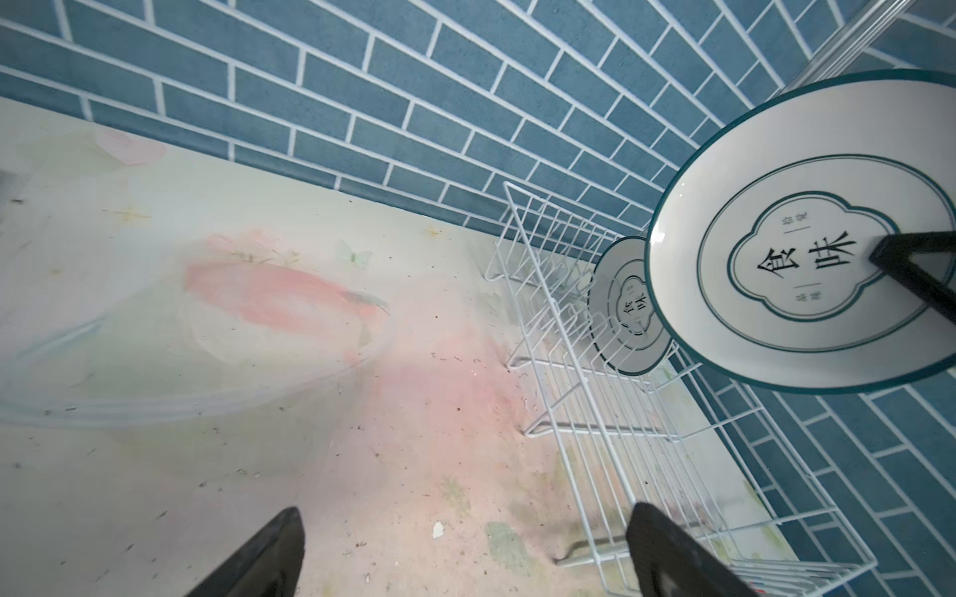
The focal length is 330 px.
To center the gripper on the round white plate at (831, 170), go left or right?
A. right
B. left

A

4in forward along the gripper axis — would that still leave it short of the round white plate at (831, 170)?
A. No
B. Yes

B

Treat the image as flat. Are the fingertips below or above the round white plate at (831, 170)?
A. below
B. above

A

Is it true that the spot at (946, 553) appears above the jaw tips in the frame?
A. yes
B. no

B

